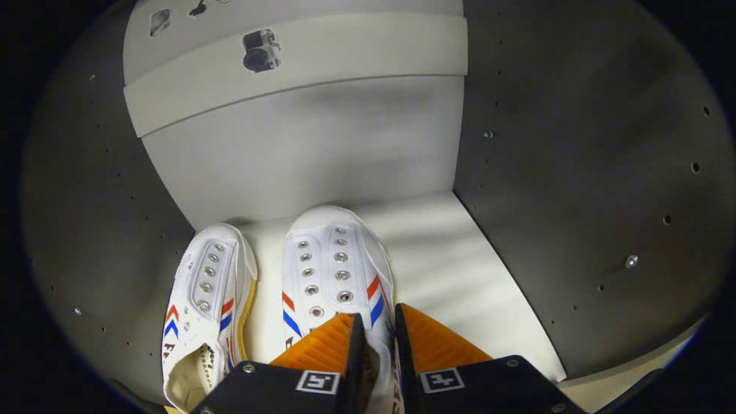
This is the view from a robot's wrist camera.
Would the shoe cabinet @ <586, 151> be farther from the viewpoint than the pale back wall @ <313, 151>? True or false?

False

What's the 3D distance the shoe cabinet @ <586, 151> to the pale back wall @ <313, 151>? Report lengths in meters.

0.207 m

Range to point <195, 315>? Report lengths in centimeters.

12.1 cm

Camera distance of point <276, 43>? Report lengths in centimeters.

14.3 cm

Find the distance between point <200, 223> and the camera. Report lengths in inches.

10.0 in

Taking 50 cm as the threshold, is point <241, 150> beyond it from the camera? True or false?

False

